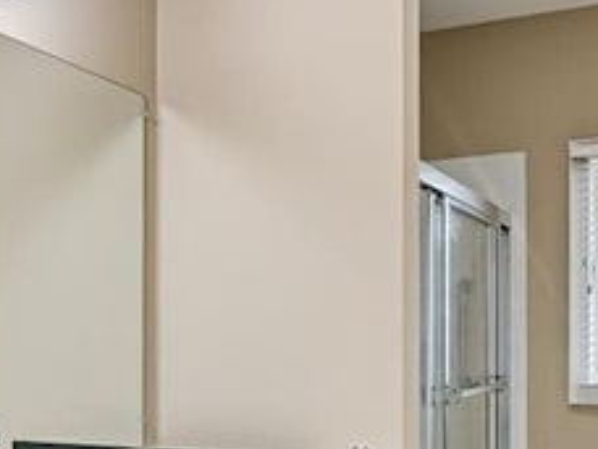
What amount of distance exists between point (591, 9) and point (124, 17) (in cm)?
206

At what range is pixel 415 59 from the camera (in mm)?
2288

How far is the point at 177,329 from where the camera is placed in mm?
2423

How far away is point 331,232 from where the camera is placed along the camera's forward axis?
2.20 meters

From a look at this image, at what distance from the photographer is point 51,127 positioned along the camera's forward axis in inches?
90.8

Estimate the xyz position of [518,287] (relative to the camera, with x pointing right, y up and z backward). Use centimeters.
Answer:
(99, -29, -341)

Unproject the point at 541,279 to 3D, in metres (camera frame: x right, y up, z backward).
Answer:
(1.09, -0.25, -3.39)

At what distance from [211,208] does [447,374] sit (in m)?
1.03

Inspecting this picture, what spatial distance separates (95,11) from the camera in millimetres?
2416

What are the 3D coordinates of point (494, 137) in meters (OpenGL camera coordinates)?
(0.91, 0.38, -3.59)

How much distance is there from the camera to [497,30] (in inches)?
144

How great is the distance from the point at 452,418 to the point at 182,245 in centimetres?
117

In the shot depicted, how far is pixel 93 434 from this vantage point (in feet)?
7.41

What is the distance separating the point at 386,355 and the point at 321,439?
0.31 meters

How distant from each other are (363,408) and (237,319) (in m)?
0.48

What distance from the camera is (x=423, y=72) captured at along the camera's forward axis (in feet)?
12.5

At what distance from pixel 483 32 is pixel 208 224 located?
192 cm

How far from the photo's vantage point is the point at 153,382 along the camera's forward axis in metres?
2.44
